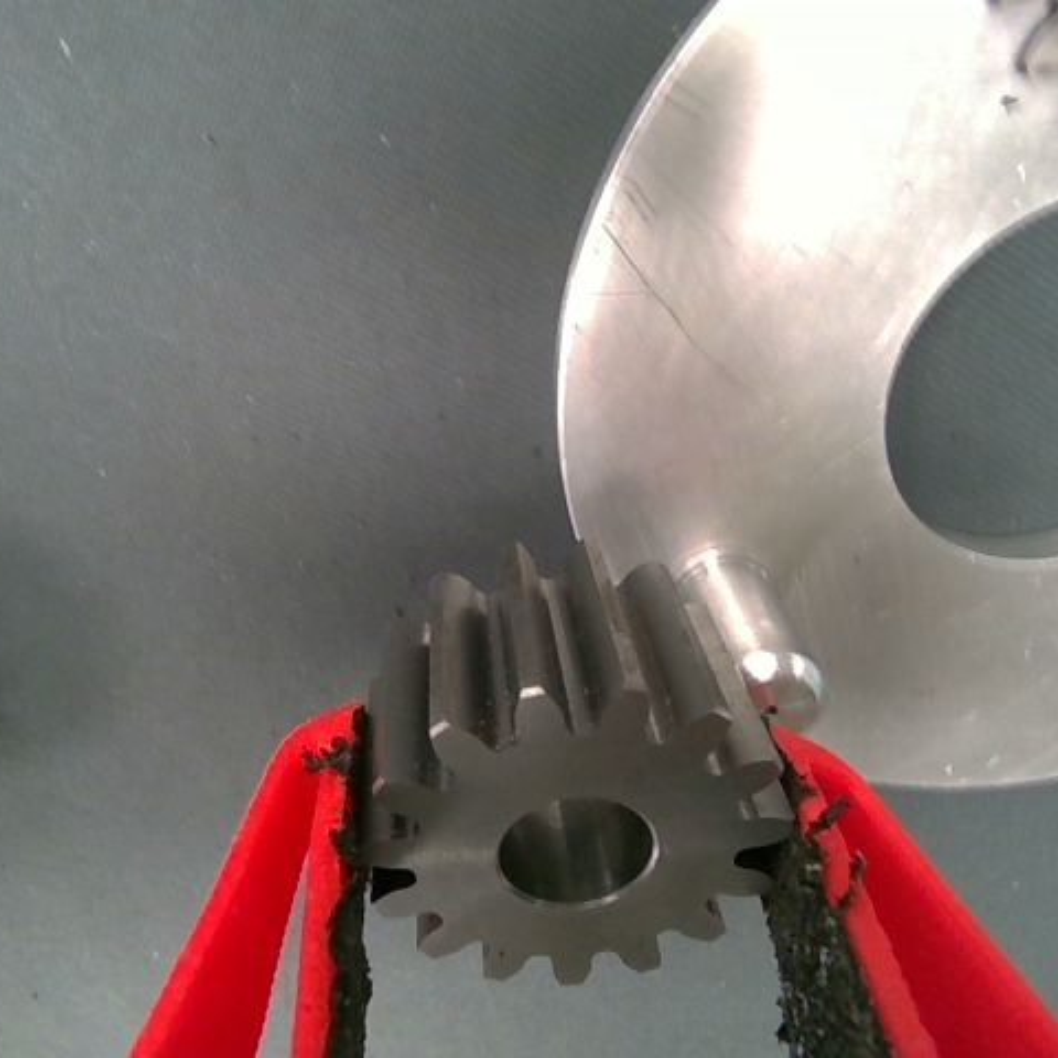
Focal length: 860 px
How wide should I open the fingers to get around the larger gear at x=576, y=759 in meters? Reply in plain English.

0.037 metres or so.

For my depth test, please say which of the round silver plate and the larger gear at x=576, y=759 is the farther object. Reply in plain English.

Looks like the round silver plate.

